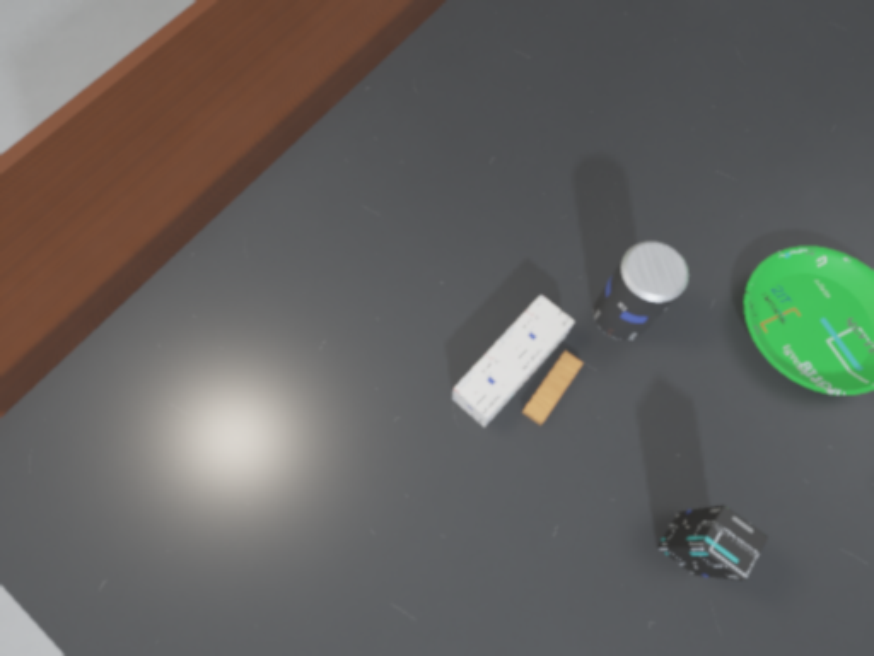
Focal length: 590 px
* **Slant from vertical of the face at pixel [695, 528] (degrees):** 0
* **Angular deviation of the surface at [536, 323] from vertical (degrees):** 90
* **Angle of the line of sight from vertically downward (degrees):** 21
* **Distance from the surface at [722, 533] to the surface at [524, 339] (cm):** 25.9
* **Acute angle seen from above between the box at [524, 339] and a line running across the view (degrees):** 47
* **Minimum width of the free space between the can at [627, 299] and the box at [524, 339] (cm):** 3.9
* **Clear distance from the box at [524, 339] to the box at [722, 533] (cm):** 20.9
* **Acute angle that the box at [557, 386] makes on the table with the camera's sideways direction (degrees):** 54
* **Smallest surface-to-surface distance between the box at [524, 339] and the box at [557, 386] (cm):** 1.2
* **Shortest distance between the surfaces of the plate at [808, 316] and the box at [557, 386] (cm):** 19.2
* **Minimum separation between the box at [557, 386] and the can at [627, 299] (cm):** 4.9
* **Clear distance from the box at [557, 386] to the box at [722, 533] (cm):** 16.6
